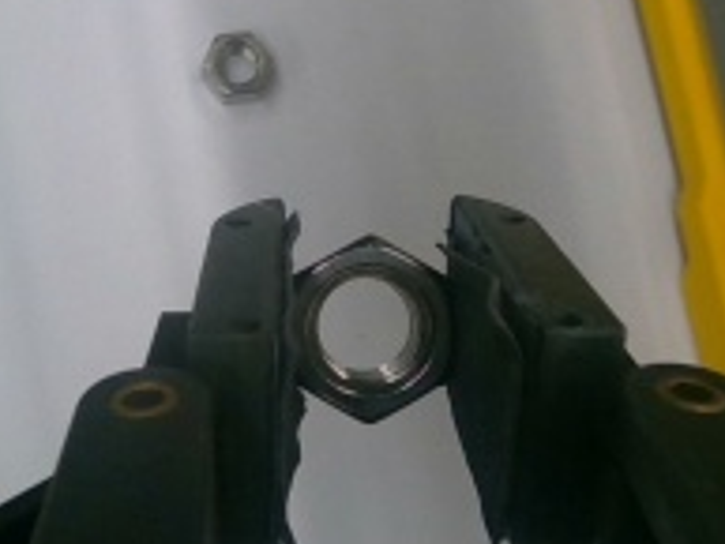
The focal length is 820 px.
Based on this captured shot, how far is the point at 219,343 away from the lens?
7.4cm

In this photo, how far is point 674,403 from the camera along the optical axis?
0.232 ft

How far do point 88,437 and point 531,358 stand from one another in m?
0.039

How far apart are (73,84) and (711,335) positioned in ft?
0.747

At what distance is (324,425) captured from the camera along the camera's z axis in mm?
269

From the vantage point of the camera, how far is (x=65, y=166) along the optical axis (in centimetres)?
25.6

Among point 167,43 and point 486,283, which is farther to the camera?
point 167,43

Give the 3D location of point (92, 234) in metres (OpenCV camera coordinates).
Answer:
(-0.087, -0.012, 0.257)

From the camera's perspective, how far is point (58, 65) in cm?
25.7

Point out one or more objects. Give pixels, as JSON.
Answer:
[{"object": "steel hex nut", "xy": [358, 328]}]

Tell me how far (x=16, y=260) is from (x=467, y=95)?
0.526ft

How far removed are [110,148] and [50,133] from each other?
0.020 meters

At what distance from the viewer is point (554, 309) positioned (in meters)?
0.077

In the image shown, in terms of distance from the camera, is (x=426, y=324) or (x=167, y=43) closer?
(x=426, y=324)

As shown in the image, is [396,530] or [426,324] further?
[396,530]

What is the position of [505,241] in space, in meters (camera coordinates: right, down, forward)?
(0.015, -0.003, 0.090)

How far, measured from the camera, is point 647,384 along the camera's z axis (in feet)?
0.239

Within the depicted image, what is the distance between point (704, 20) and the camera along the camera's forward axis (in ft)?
0.888
